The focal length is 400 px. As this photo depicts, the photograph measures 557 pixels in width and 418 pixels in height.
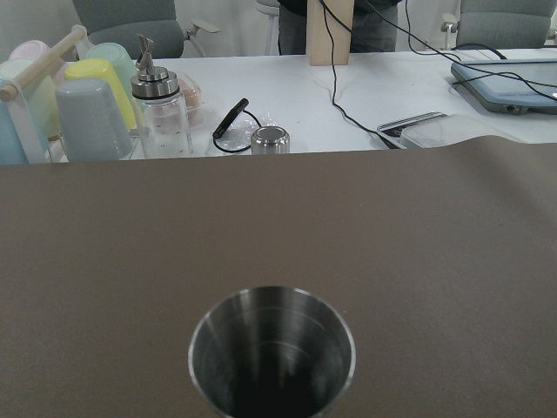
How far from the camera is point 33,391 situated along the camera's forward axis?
0.23 metres

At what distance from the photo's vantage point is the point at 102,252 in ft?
1.05

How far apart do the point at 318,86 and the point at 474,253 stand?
0.64 m

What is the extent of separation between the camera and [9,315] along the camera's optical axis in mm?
272

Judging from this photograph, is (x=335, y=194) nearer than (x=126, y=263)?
No

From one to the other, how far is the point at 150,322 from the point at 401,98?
0.71m

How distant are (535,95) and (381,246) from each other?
633mm

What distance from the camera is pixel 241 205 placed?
1.203ft

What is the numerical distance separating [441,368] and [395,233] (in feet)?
0.40

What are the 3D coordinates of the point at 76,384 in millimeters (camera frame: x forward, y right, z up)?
(233, -117, -100)

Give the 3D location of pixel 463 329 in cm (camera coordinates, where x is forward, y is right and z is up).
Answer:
(26.1, 11.9, -7.6)

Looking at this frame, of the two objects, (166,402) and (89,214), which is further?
(89,214)

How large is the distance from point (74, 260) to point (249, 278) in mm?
138

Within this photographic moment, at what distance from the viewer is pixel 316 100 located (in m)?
0.81

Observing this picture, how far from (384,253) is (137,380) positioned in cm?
19.4

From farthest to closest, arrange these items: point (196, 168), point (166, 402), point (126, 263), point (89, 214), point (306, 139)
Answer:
point (306, 139)
point (196, 168)
point (89, 214)
point (126, 263)
point (166, 402)

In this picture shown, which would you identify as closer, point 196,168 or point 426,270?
point 426,270

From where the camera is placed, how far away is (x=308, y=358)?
5.51 inches

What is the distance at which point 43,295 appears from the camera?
0.938 feet

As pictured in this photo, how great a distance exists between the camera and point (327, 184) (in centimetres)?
39.3

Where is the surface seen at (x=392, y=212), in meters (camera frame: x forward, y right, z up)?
(0.357, 0.100, -0.001)

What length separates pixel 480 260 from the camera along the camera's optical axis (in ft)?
1.01

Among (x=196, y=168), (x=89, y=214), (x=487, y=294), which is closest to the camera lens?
(x=487, y=294)
